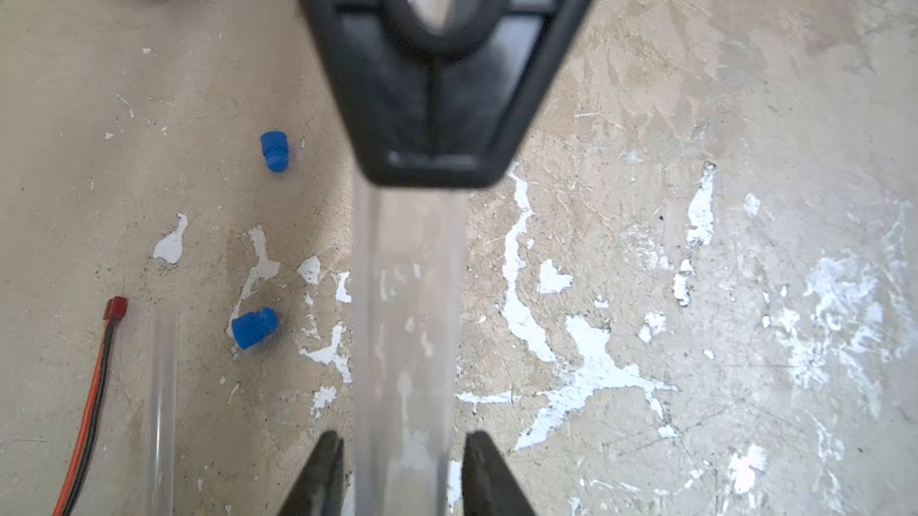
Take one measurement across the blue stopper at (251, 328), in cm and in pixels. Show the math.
Actual span: about 2.3 cm
Edges: (234, 337), (276, 316)
Apparent span = sqrt((276 - 234)^2 + (337 - 316)^2) = 47 px
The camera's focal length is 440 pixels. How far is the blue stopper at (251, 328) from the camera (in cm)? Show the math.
Distance from the camera = focal length * actual span / apparent span = 440 * 2.3 / 47 = 21.5 cm
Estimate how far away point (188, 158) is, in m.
0.29
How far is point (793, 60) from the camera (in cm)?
22.2
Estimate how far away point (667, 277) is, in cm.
20.2
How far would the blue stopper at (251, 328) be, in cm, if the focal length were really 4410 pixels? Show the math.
Distance from the camera = focal length * actual span / apparent span = 4410 * 2.3 / 47 = 215.8 cm
